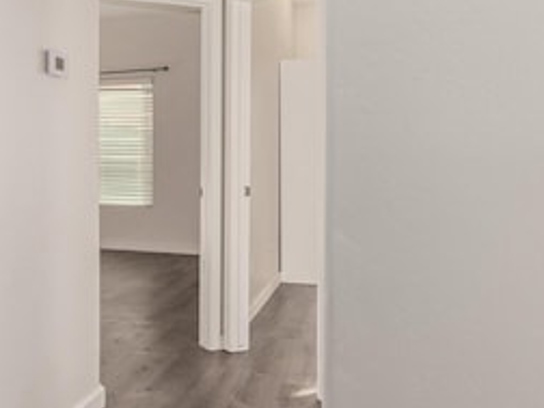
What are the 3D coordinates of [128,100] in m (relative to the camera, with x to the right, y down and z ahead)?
(-1.77, -1.27, 8.56)

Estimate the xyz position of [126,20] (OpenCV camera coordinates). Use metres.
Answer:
(-1.77, -2.24, 8.42)

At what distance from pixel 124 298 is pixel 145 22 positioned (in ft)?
12.7

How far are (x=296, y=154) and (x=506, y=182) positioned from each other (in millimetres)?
5079

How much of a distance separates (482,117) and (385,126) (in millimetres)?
237

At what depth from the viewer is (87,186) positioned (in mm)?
3242

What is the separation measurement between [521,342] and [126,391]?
224 centimetres

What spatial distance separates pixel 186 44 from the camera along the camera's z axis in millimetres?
8275

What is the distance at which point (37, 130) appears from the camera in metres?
2.69

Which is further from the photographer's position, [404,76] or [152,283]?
[152,283]

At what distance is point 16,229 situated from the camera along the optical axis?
8.32ft

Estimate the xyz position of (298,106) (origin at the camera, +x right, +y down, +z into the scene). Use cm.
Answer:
(23, -93, 694)

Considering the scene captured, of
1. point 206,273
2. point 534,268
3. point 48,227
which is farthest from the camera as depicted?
point 206,273

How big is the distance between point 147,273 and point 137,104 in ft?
7.98

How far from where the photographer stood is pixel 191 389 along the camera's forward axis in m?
3.72

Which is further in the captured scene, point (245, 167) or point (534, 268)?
point (245, 167)

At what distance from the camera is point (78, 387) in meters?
3.15

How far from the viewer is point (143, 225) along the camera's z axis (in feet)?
28.1

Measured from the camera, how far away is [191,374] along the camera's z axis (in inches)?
156

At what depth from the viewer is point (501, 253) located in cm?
198

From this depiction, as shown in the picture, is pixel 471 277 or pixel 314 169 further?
pixel 314 169

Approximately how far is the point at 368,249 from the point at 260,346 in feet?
9.00

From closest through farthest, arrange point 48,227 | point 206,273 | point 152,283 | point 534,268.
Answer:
point 534,268, point 48,227, point 206,273, point 152,283
